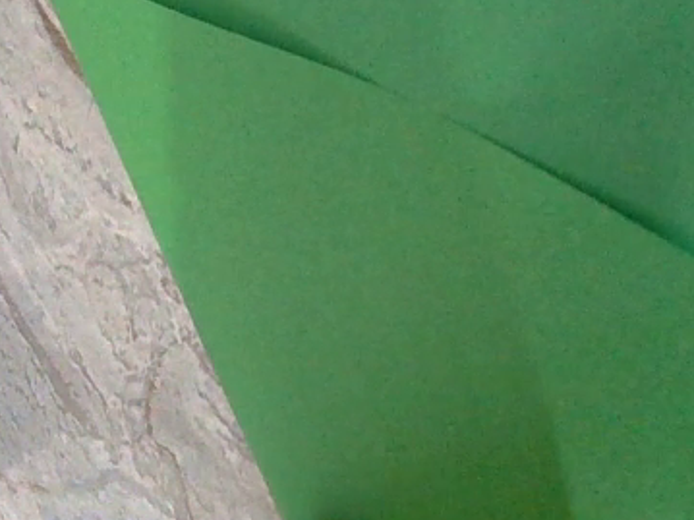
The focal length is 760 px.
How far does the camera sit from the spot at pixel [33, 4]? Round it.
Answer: 11 cm
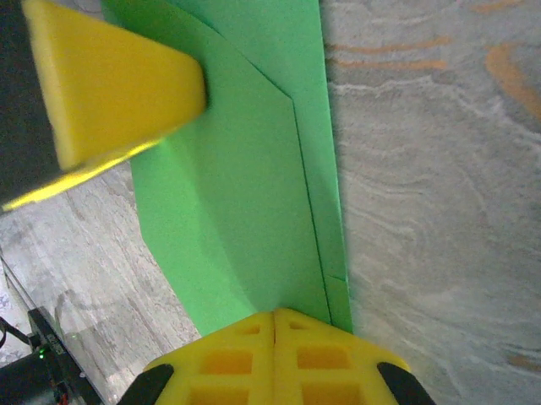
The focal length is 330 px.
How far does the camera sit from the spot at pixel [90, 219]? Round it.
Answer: 19 cm
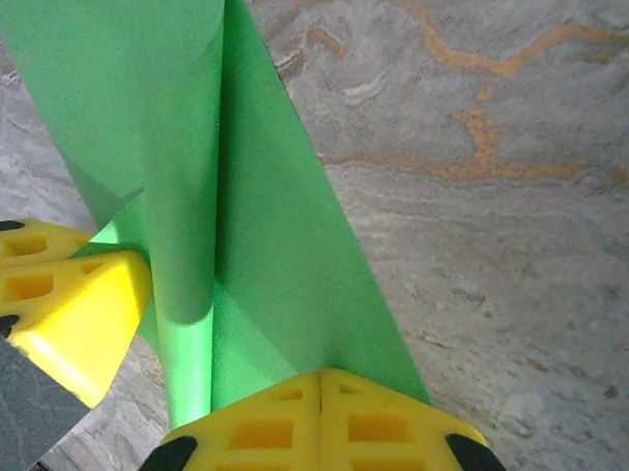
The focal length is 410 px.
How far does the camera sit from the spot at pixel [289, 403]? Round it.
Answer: 7 cm
